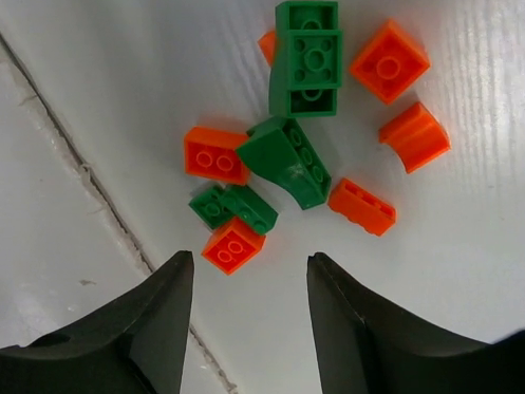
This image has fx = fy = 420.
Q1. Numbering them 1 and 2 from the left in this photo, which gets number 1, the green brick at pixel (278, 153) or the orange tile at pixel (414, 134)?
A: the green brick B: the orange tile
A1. A

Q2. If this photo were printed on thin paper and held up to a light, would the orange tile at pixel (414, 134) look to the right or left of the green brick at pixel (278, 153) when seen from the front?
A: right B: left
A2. A

